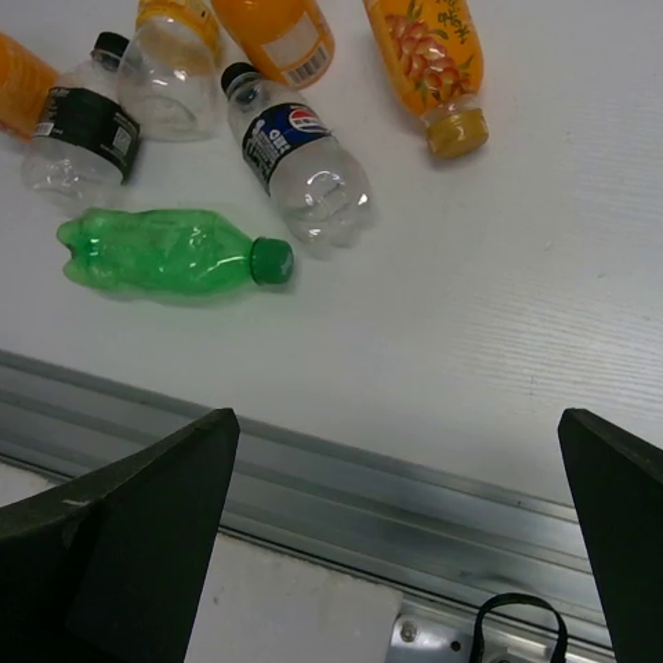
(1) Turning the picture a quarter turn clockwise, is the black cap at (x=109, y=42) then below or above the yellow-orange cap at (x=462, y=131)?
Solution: above
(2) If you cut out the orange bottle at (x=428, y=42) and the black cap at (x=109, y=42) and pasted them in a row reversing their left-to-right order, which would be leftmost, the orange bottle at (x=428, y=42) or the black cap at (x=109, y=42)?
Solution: the orange bottle
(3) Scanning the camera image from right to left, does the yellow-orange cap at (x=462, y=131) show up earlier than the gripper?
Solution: yes
